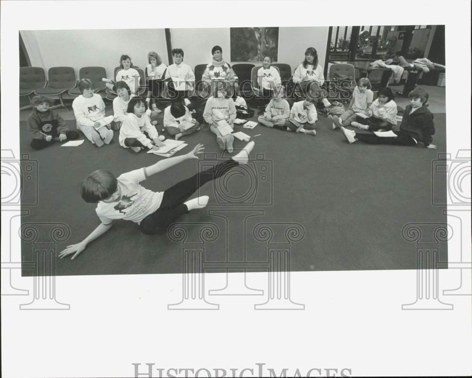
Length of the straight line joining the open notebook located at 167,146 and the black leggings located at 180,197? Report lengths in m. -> 0.77 metres.
